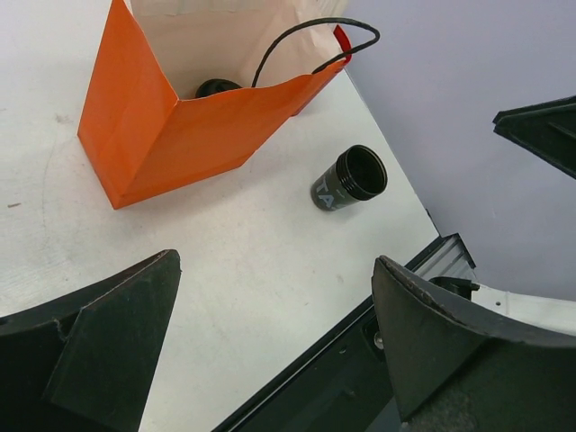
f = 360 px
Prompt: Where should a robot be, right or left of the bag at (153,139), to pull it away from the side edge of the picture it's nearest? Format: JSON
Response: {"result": "right"}

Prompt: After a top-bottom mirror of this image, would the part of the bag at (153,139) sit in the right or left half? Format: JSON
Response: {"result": "left"}

